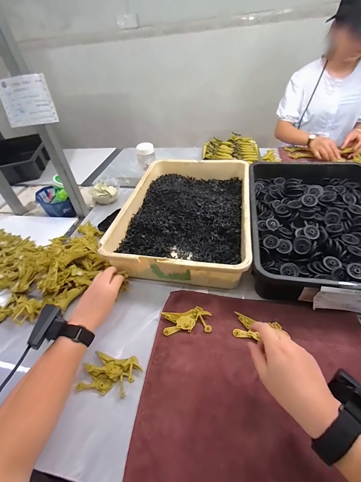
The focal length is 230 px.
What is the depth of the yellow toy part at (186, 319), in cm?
48.1
